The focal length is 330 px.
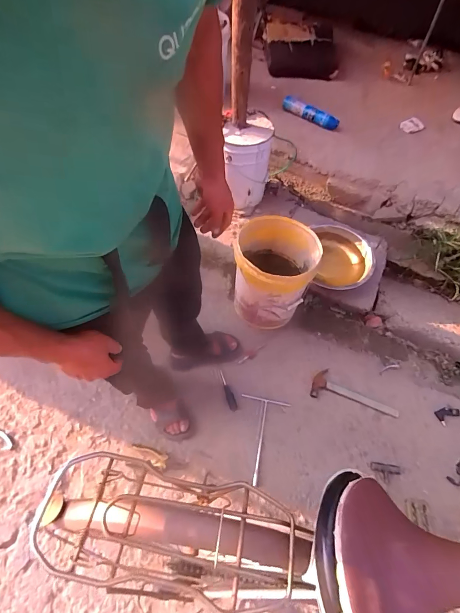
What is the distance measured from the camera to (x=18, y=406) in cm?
120.7

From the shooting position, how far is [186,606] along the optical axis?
0.946 metres

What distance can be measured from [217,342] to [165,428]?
38.3 cm

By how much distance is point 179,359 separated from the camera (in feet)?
4.207

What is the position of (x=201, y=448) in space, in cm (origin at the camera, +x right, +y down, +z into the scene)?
(-9.8, 49.8, 117.4)

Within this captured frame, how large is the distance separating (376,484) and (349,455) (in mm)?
821

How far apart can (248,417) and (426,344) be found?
890 millimetres

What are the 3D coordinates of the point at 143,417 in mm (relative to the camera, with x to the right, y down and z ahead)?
(-310, 398, 1205)

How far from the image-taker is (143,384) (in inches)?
46.49

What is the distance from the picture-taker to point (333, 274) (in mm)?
1599

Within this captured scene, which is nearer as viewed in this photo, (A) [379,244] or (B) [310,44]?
(A) [379,244]

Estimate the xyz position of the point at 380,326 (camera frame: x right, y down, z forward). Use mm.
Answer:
(689, 91, 1499)

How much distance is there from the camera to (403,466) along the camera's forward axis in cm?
116.8

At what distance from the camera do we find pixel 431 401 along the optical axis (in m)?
1.273

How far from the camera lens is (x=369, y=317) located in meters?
1.512

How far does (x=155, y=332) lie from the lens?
1.249 meters

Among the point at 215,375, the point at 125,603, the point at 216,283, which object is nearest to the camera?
the point at 125,603

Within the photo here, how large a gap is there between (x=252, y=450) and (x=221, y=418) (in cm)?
15.6

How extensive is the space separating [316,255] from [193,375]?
2.159 ft

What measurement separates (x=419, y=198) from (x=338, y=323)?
846mm

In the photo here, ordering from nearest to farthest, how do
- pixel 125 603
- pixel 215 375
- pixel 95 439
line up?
pixel 125 603 → pixel 95 439 → pixel 215 375

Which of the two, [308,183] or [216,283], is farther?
[308,183]

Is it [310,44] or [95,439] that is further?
[310,44]
